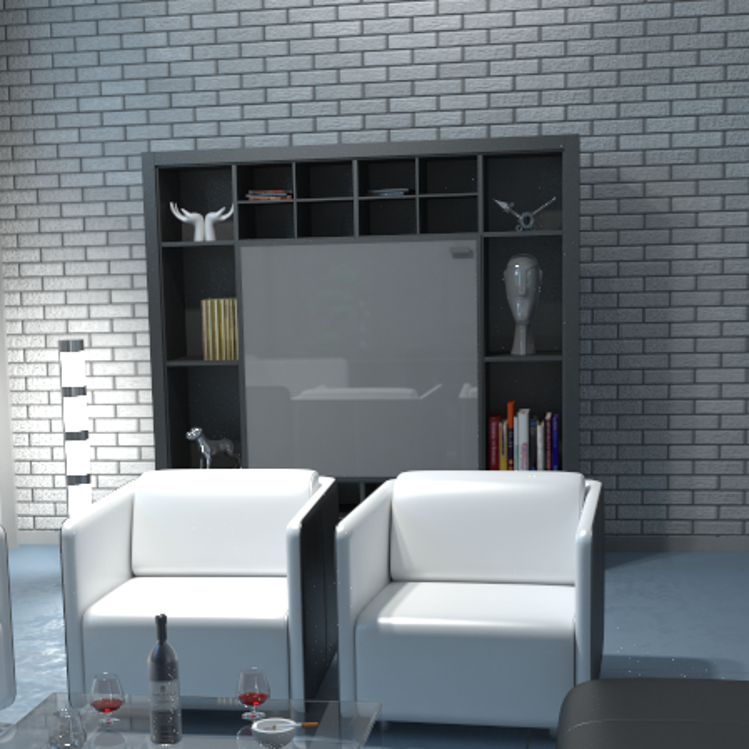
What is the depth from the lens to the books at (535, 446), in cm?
664.9
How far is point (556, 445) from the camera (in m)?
6.612
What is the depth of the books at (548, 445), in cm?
663.0
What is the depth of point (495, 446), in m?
6.651
